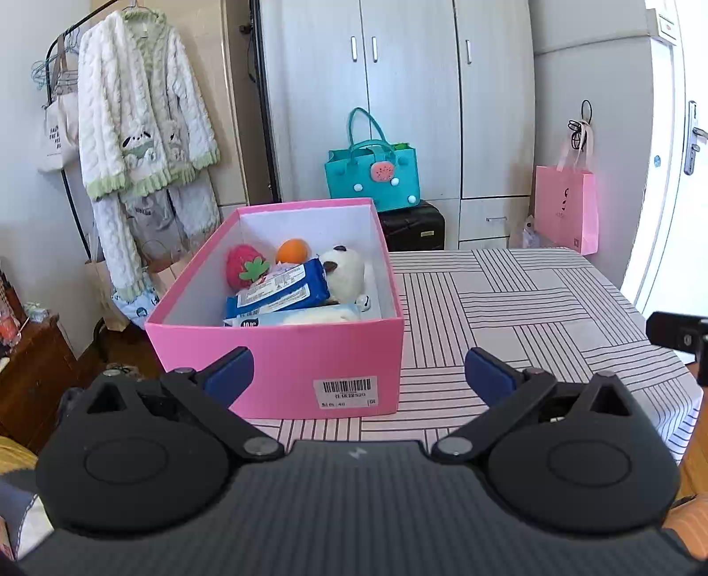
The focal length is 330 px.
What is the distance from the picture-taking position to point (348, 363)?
0.782ft

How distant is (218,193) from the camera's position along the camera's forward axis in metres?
1.29

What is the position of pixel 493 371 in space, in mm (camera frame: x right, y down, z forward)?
(47, 34, 104)

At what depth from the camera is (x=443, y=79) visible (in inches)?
41.18

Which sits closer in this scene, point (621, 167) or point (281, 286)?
point (281, 286)

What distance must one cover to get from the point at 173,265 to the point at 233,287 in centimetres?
78.6

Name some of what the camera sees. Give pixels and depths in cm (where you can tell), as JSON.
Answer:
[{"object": "cream tote bag", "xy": [58, 129]}, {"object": "fluffy white robe", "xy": [142, 111], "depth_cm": 76.6}]

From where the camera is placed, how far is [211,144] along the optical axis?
1073 millimetres

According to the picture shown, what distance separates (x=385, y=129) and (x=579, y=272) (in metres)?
0.89

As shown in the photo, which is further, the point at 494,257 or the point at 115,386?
the point at 494,257

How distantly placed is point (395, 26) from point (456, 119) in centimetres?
42.8

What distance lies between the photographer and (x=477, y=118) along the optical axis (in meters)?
1.12

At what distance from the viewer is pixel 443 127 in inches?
44.81

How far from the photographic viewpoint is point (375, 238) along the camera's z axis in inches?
16.58

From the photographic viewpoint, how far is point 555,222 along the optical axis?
1005 millimetres

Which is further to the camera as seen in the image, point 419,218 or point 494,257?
point 419,218

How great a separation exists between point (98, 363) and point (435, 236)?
5.306ft

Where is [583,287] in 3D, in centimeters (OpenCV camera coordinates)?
(35.6, 2.1, 42.9)
